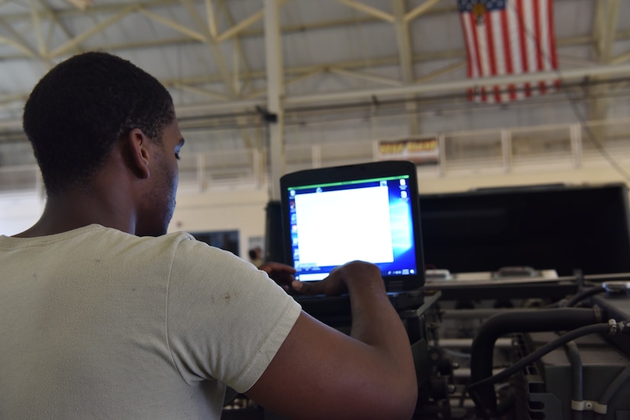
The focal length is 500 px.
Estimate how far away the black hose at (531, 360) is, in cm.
90.4
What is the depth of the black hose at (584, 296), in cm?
128.5
